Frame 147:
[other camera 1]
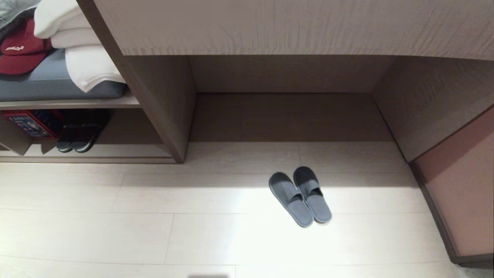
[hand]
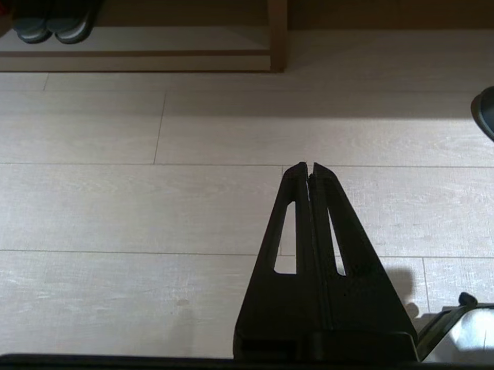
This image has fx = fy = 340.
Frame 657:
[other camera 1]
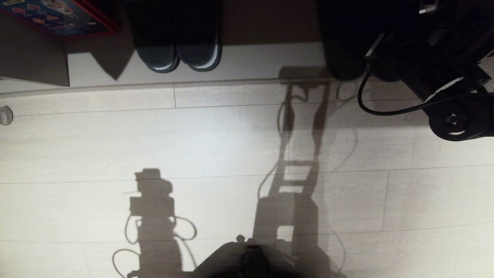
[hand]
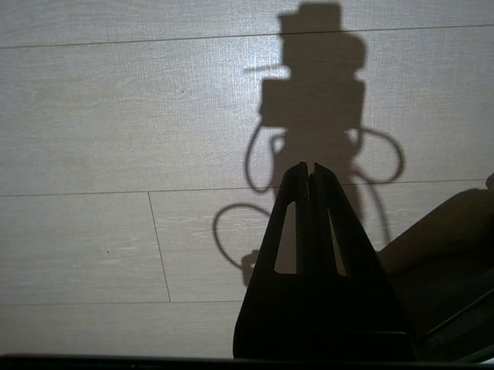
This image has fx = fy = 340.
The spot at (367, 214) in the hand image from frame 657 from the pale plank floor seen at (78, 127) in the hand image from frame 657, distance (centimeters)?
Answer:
41.8cm
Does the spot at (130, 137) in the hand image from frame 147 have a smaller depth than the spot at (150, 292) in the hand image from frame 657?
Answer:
Nope
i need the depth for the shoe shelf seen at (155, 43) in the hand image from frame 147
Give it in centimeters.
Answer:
79.6cm
